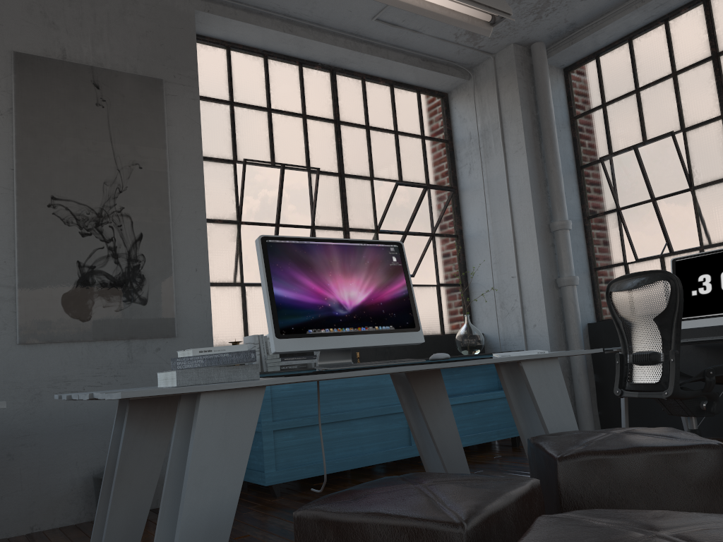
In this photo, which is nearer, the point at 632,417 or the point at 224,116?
the point at 224,116

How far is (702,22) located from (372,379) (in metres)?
3.56

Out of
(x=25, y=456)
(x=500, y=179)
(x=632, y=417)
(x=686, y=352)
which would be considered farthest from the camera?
(x=500, y=179)

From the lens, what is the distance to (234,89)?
4.64m

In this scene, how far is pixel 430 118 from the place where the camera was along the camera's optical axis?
18.8ft

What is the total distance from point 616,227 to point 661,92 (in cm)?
109

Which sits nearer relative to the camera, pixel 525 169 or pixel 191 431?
pixel 191 431

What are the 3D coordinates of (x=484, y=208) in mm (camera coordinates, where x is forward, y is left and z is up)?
(5488, -1080, 701)

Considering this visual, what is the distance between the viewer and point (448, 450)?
129 inches

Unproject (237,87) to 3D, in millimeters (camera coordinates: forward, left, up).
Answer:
(4660, 923, 1494)

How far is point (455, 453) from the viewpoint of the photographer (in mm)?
3302

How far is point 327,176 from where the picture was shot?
5000 mm

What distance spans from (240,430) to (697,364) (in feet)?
12.4

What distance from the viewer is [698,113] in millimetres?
4619

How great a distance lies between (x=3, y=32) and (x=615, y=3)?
4.18 metres

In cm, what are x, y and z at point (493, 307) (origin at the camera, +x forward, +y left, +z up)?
(541, -114, -16)

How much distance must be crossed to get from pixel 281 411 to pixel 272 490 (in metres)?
0.45

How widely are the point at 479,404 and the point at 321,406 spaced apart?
4.38 feet

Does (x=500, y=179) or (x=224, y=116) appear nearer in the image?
(x=224, y=116)

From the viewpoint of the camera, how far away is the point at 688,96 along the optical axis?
184 inches

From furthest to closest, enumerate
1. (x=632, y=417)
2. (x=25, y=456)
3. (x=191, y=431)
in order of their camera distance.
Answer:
(x=632, y=417) > (x=25, y=456) > (x=191, y=431)

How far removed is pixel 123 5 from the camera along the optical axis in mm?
3926

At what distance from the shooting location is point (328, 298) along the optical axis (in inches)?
100.0
